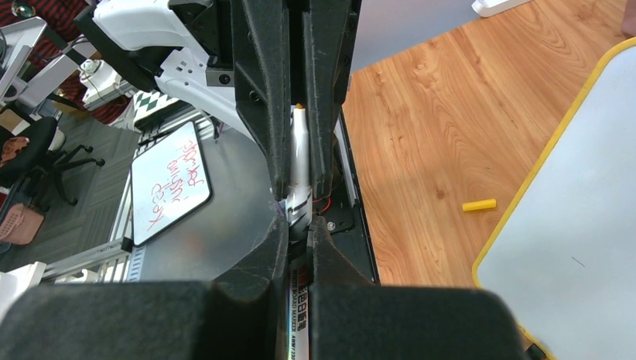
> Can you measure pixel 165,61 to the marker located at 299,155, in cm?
The distance is about 41.2 centimeters.
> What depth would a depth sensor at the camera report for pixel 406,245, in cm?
That's 46.8 centimeters.
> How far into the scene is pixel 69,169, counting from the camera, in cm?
Pixel 69,169 sits about 291.9 centimeters away.
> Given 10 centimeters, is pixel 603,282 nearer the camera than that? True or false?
False
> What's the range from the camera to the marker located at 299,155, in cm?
Its depth is about 11.9 centimeters.
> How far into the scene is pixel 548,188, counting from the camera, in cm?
That's 28.9 centimeters.
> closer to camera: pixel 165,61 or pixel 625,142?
Pixel 625,142 is nearer.
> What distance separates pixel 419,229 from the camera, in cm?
Estimated at 47.1 centimeters.
